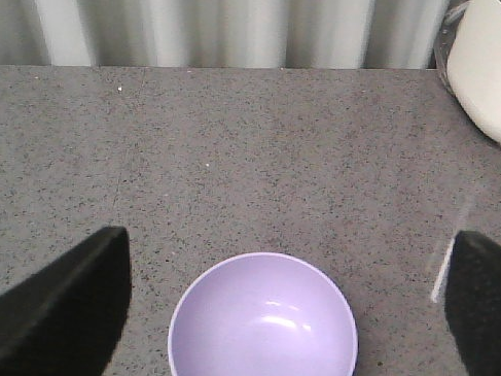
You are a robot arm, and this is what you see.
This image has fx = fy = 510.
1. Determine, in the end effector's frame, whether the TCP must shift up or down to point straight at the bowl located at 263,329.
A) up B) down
B) down
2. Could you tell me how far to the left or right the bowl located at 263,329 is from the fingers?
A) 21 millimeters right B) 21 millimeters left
B) 21 millimeters left
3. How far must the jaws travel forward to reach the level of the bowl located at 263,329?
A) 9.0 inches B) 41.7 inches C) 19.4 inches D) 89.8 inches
A) 9.0 inches
